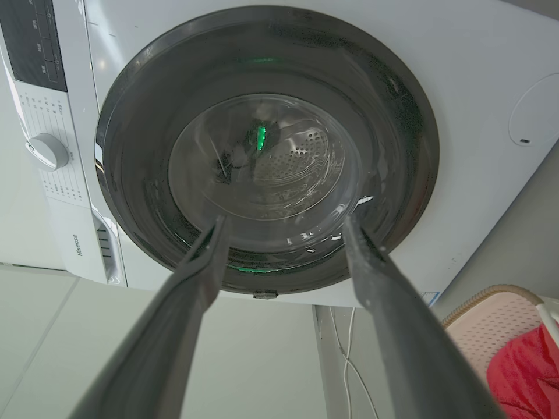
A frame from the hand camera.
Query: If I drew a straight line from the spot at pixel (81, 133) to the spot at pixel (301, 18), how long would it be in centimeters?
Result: about 34.1 cm
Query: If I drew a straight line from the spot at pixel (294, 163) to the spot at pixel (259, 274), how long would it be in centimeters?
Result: about 22.6 cm
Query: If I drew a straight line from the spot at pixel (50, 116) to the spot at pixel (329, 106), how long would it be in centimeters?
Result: about 39.3 cm
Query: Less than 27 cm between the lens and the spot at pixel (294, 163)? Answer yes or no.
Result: no
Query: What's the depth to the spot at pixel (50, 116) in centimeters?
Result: about 40.5 cm
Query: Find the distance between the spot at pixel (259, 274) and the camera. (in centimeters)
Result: about 56.0 cm
